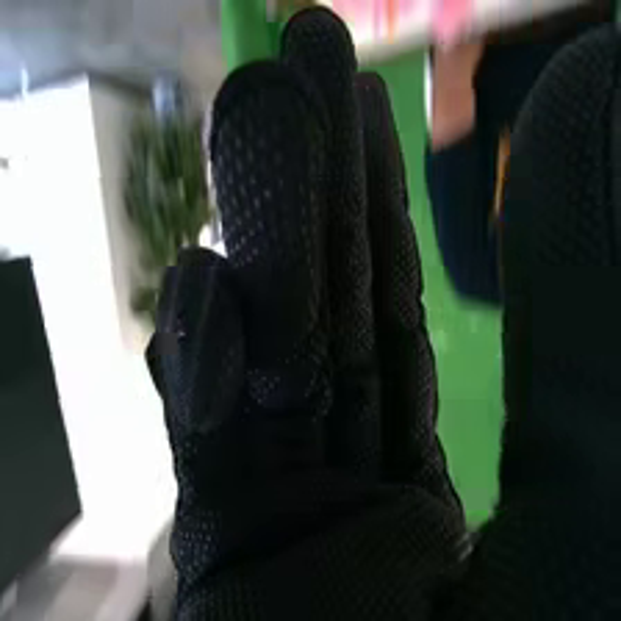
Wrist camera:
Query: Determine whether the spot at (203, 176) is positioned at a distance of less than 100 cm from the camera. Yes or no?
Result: no
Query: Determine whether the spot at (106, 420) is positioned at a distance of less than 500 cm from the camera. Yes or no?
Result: yes
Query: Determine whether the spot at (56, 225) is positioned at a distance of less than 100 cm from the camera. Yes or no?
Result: no
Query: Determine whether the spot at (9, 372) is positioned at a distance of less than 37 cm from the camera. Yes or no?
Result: no
